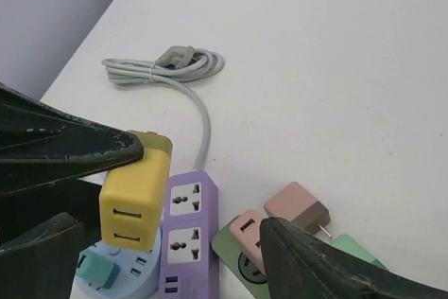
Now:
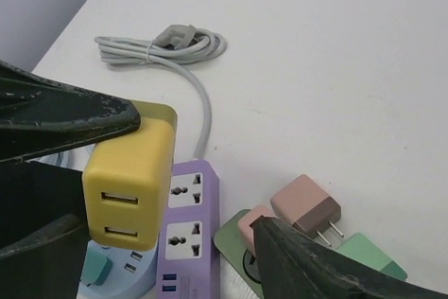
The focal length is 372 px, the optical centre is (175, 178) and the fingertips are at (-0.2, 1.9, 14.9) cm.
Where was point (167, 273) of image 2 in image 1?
[169, 276]
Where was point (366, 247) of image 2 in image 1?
[350, 246]
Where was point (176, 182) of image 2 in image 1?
[176, 192]
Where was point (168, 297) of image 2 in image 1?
[170, 298]
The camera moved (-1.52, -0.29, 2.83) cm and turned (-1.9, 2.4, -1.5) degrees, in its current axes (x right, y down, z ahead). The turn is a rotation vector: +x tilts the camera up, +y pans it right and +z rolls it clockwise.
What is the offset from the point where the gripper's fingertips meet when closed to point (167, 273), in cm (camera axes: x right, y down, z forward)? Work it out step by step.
Match in image 1: (169, 276)
Lens distortion: small
Corrected for the turn = (169, 276) rotated by (1.9, -2.4, 1.5) degrees = (151, 263)
Parallax in x = 151 - 167 = -16 px
Pixels from centre = 151 - 175 = -24 px
Depth = (focal length · move right - pixels from centre · move ahead) / parallax = (372 · (-1.52) - (-24) · 2.83) / (-16) = (-565.44 - (-67.92)) / (-16) = -497.52 / (-16) = 31.1 cm
Right of the camera = (x - centre x) · depth / focal length = (167 - 175) · 31.1 / 372 = -0.7 cm
Down from the camera = (y - centre y) · depth / focal length = (273 - 178) · 31.1 / 372 = 7.9 cm
Offset = (right, down, depth) - fingertips = (-0.7, 7.9, 31.1) - (-0.2, 1.9, 14.9) = (-0.5, 6.0, 16.2) cm
Would the fingertips close on that exact spot? no
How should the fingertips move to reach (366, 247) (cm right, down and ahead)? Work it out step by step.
Match in image 1: (350, 246)
Lens distortion: small
Corrected for the turn = (350, 246) rotated by (1.9, -2.4, 1.5) degrees = (329, 236)
Parallax in x = 329 - 366 = -37 px
Pixels from centre = 329 - 175 = 154 px
Depth = (focal length · move right - pixels from centre · move ahead) / parallax = (372 · (-1.52) - 154 · 2.83) / (-37) = (-565.44 - 435.82) / (-37) = -1001.26 / (-37) = 27.1 cm
Right of the camera = (x - centre x) · depth / focal length = (366 - 175) · 27.1 / 372 = 13.9 cm
Down from the camera = (y - centre y) · depth / focal length = (247 - 178) · 27.1 / 372 = 5.0 cm
Offset = (right, down, depth) - fingertips = (13.9, 5.0, 27.1) - (-0.2, 1.9, 14.9) = (14.1, 3.1, 12.2) cm
Would the fingertips close on that exact spot? no
